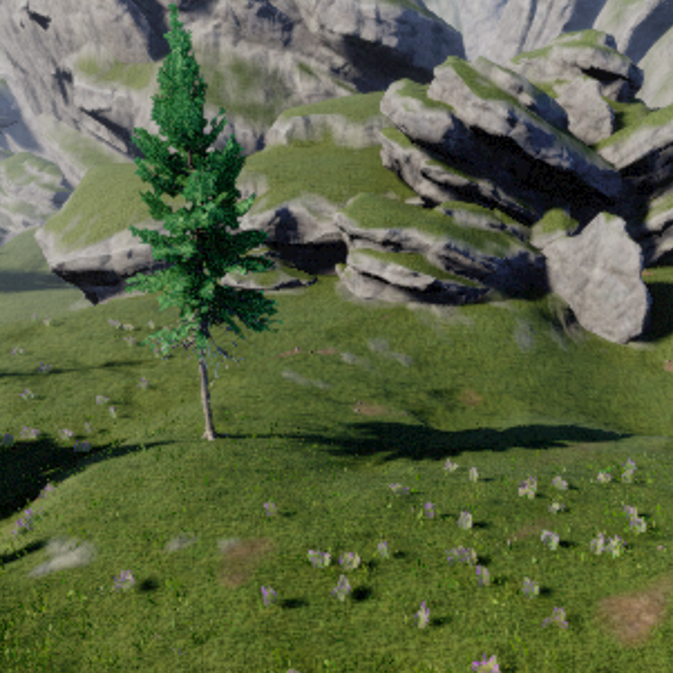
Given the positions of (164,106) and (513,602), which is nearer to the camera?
(513,602)

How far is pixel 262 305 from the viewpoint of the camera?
2833cm

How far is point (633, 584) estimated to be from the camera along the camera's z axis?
17.7m

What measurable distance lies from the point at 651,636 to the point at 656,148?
4927 cm

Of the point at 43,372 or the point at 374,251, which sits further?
the point at 374,251

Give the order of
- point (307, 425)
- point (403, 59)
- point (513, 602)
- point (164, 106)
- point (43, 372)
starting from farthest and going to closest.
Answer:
point (403, 59)
point (43, 372)
point (307, 425)
point (164, 106)
point (513, 602)

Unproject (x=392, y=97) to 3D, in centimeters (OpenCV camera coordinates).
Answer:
(460, -1739, 5655)

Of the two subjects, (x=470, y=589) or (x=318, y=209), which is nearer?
(x=470, y=589)

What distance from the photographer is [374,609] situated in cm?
1840

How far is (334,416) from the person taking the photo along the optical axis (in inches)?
1374

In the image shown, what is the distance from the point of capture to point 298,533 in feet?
73.1

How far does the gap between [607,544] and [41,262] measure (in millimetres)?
79386

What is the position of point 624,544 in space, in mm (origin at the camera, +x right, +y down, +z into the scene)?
(8845, 6338, 20277)

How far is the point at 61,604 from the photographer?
770 inches

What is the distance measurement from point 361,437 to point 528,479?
950 cm

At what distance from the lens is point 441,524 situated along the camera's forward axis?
74.7 feet

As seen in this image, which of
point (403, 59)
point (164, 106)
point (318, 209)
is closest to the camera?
point (164, 106)

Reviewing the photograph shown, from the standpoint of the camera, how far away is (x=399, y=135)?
5818 centimetres

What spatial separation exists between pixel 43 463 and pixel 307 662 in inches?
738

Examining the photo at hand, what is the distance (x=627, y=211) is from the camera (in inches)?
2329

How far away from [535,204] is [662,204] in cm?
1081

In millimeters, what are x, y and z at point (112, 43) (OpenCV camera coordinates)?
(-20460, -27019, 76635)

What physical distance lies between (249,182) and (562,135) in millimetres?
24428
